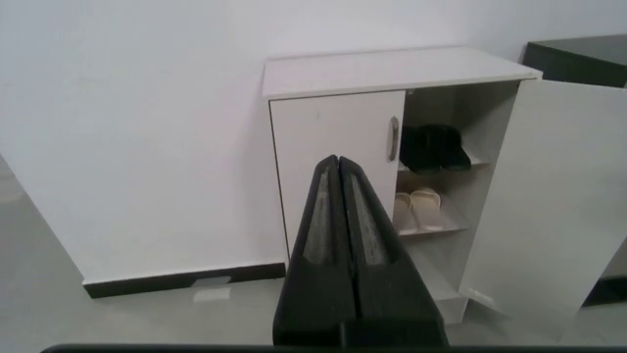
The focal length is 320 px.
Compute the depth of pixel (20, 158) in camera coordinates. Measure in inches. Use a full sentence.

The camera sees pixel (20, 158) at a depth of 32.8 inches.

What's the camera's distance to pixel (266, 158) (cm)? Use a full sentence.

In camera coordinates, pixel (266, 158) has a depth of 88.5 centimetres.

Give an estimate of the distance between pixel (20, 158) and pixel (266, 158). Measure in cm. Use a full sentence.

The distance from pixel (20, 158) to pixel (266, 158) is 64.6 centimetres.

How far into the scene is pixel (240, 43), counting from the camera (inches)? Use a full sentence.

Pixel (240, 43) sits 29.1 inches from the camera.

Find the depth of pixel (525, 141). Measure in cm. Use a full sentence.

Pixel (525, 141) is at a depth of 64.1 centimetres.

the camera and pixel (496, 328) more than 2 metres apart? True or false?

False

